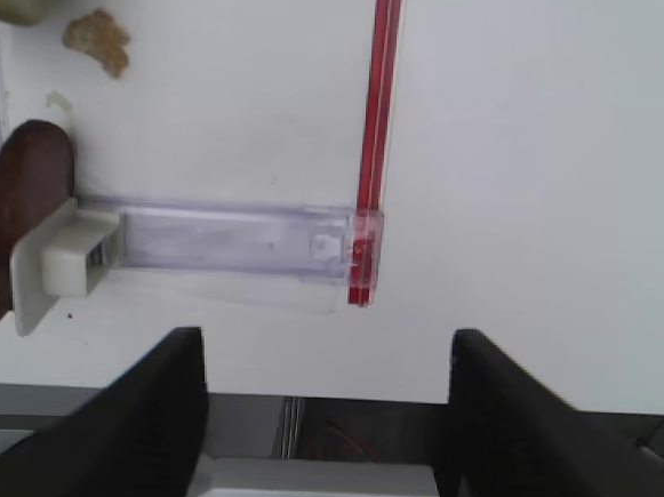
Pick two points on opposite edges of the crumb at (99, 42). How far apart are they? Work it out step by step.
Actual span ≈ 1.8 cm
Opposite edges: (90, 56), (114, 20)
Apparent span = sqrt((114 - 90)^2 + (56 - 20)^2) = 43 px
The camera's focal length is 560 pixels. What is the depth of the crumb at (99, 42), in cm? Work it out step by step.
Distance from the camera = focal length * actual span / apparent span = 560 * 1.8 / 43 = 23.4 cm
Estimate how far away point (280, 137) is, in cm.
24.2
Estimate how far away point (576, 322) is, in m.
0.28
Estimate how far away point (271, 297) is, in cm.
26.9
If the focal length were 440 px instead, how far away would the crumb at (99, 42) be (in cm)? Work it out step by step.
Distance from the camera = focal length * actual span / apparent span = 440 * 1.8 / 43 = 18.4 cm
